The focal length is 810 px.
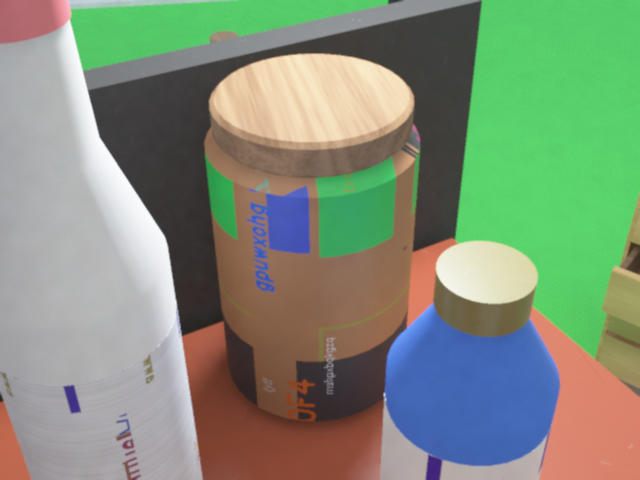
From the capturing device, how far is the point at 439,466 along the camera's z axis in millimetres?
257

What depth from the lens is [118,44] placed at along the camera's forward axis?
8.132 feet

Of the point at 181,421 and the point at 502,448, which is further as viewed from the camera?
the point at 181,421

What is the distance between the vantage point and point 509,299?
0.232m

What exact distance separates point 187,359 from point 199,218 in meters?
0.071

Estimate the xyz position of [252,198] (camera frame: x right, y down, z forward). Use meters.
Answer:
(-0.025, -0.015, 0.301)

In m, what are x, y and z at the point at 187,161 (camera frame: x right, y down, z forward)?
(-0.062, -0.037, 0.379)

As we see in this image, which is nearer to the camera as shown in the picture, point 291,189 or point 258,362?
point 291,189

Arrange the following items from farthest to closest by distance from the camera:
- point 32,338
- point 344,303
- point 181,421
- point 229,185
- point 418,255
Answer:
point 418,255
point 344,303
point 229,185
point 181,421
point 32,338

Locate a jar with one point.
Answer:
[312, 229]

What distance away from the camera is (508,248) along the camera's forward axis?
0.251 metres

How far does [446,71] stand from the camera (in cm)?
43.0

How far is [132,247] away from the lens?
0.231 metres

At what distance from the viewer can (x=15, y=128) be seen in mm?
203

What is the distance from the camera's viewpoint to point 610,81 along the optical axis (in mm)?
2239

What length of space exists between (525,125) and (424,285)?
66.30 inches

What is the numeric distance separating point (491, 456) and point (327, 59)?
178 millimetres

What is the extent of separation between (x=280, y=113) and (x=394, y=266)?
3.13 inches
